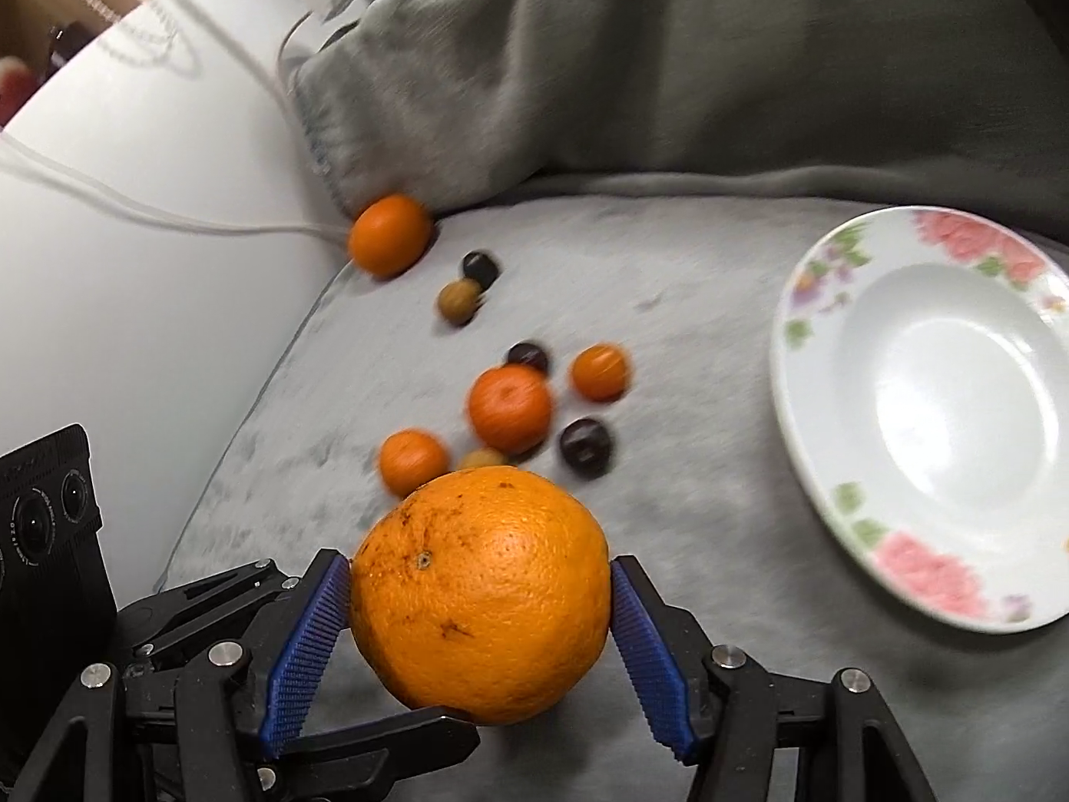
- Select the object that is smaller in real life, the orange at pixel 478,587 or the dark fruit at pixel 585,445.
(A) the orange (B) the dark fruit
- B
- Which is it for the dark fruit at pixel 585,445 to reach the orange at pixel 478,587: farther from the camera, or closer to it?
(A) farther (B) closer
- B
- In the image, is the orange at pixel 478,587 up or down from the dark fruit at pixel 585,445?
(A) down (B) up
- A
